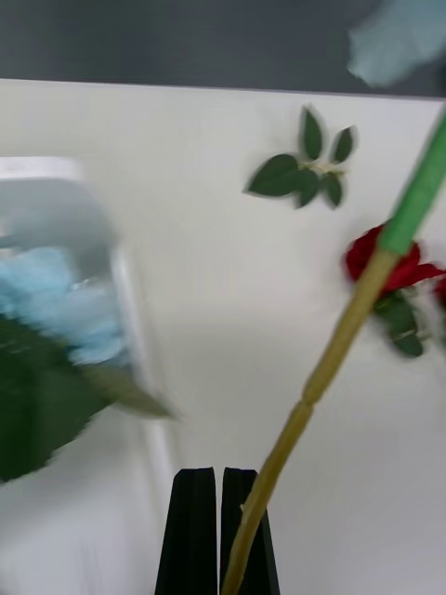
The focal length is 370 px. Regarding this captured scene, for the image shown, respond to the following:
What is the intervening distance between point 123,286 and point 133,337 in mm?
40

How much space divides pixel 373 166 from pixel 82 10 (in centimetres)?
40.4

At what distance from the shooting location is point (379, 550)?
350 mm

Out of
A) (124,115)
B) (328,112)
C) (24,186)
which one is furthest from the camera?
(328,112)

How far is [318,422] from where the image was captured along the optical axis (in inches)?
14.15

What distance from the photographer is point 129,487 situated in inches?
10.99

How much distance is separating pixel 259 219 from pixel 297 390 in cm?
18.2

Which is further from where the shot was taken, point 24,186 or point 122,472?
point 122,472

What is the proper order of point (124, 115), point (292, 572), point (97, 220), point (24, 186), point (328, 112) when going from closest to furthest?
point (24, 186)
point (97, 220)
point (292, 572)
point (124, 115)
point (328, 112)

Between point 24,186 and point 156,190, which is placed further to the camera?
point 156,190

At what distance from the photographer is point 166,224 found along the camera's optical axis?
355 millimetres

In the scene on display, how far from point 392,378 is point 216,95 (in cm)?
37.7

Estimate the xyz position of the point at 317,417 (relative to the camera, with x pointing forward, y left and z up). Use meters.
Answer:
(0.360, -0.095, -0.119)

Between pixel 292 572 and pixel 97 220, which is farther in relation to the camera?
pixel 292 572

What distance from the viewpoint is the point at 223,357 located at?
0.342 meters

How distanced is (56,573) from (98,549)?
0.098 ft

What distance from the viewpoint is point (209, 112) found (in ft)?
1.326

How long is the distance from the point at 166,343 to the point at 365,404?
22.1cm

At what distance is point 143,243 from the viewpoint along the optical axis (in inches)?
13.47

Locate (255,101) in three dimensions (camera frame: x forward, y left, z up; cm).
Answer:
(43.1, -4.2, 23.4)

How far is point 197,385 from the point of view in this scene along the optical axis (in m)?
0.327

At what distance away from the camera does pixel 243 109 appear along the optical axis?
42.2cm

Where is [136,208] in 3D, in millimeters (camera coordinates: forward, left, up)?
(348, 81, 85)
